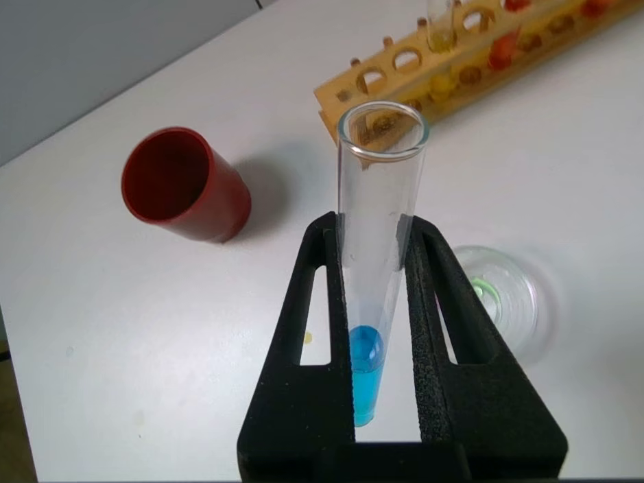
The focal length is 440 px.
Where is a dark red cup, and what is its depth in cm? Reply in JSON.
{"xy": [183, 187], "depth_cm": 41.6}
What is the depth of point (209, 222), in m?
0.365
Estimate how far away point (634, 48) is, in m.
0.377
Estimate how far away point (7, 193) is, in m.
0.500
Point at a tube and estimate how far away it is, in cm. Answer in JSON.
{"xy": [393, 180], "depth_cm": 10.0}
